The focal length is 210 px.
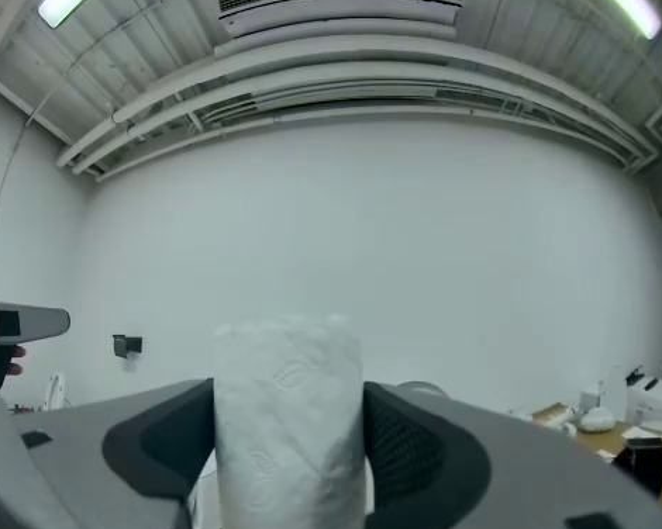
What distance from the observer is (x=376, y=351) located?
89.7 cm

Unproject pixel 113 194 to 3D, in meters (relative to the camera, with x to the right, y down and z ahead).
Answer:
(-1.889, -0.675, 1.247)

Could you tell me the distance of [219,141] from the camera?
1303 mm

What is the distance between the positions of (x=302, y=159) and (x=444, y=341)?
1.221 meters

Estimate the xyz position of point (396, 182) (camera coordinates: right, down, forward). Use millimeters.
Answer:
(366, -449, 1143)

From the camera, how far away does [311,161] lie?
47.30 inches

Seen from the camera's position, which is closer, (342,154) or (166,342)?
(166,342)

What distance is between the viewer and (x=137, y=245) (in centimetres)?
108.2

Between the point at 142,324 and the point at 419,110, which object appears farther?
the point at 419,110

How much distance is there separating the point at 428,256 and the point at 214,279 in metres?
1.086

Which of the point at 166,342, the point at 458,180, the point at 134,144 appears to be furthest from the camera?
the point at 134,144

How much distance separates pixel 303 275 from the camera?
39.42 inches

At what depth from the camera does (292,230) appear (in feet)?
3.511

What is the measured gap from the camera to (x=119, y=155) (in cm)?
140.9

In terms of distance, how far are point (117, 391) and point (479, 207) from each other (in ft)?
8.035

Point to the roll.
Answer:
[292, 397]

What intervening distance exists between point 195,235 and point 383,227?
105.5 centimetres

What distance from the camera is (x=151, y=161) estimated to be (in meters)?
1.314
